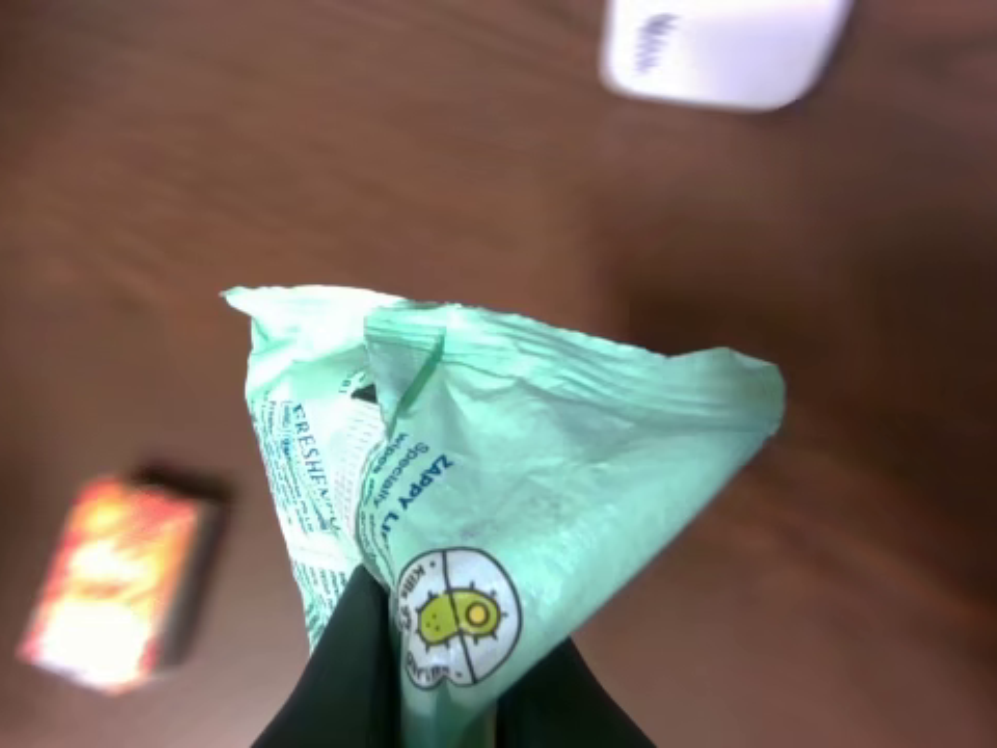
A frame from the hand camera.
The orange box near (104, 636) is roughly 6 centimeters across.
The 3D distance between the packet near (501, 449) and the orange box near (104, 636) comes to 25 centimeters.
